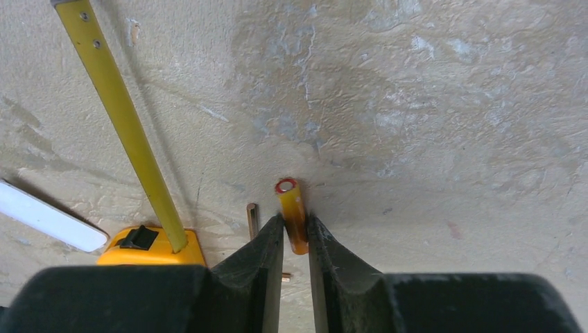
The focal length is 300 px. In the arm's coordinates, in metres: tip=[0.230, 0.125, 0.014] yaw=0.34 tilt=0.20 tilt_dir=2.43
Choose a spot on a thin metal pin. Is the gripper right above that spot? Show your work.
Thin metal pin: at (253, 216)
Spot straight below the gripper: (295, 223)
Error right in the image ≈ -0.021 m
Error up in the image ≈ 0.002 m
Image right, in the arm's axes = (cos(yaw), sin(yaw)) = (cos(0.34), sin(0.34)) = (0.943, 0.333)
Image up, in the arm's axes = (-sin(yaw), cos(yaw)) = (-0.333, 0.943)
Move = error right · image right + error up · image up = -0.021 · (0.943, 0.333) + 0.002 · (-0.333, 0.943) = (-0.020, -0.005) m
Goal = tip + move = (0.230, 0.125) + (-0.020, -0.005) = (0.210, 0.120) m
Length of the move = √((-0.020)² + (-0.005)²) = 0.021 m
Lined up (within 0.02 m)? 0.021 ≥ 0.02, so no
